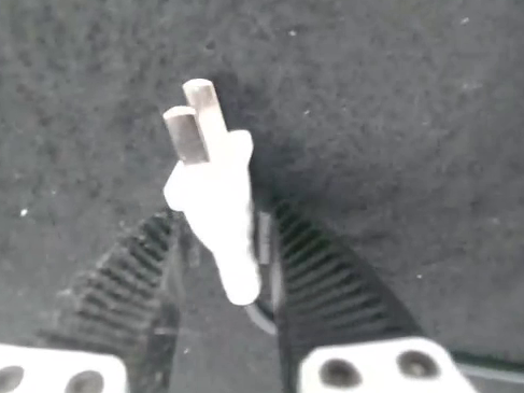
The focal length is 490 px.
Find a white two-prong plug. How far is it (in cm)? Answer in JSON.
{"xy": [208, 184], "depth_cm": 10.6}
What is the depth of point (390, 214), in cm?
11.9
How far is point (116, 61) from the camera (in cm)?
10.3
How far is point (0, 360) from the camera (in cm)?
7.4
